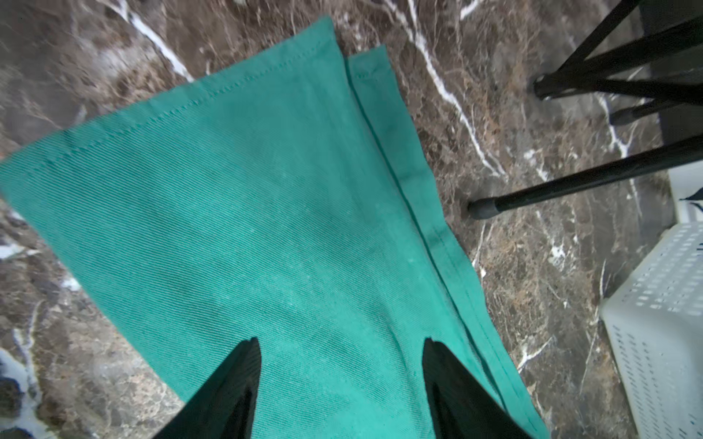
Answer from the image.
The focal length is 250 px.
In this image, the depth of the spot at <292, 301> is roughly 191 millimeters.
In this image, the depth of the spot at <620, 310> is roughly 301 millimeters.
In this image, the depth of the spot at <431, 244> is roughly 219 millimeters.
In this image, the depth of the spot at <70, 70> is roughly 142 millimeters.
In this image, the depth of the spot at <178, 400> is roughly 171 millimeters.
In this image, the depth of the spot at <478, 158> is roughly 241 millimeters.
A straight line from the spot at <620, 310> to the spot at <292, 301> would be 397 millimeters long.
